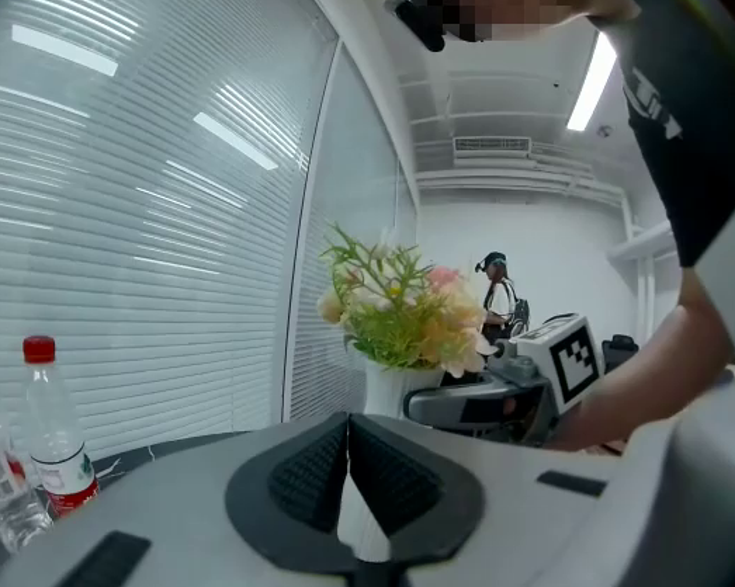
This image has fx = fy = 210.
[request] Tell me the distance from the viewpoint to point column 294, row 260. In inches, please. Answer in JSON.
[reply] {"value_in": 24}
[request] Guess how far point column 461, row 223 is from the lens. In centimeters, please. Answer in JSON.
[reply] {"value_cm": 264}
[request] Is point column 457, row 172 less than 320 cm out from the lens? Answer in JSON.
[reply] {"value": true}
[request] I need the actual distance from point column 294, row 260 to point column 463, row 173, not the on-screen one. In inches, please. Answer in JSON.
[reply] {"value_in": 98}
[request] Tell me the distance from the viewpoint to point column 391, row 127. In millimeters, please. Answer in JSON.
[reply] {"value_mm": 1477}
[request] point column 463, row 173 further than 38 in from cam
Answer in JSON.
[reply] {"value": true}
